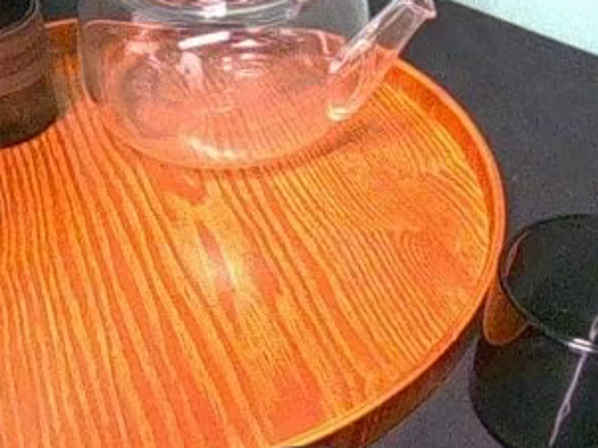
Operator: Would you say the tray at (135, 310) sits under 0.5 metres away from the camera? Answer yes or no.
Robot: Yes.
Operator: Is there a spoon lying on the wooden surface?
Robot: No, there isn't.
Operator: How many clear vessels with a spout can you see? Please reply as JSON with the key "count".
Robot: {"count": 1}
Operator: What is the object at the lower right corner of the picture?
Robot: A dark, see-through glass.
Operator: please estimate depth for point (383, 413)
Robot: 0.256 metres.
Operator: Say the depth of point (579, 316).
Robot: 0.292 metres.
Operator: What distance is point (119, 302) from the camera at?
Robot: 0.311 metres.
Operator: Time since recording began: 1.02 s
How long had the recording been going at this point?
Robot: The recording had been going for 1.02 seconds.
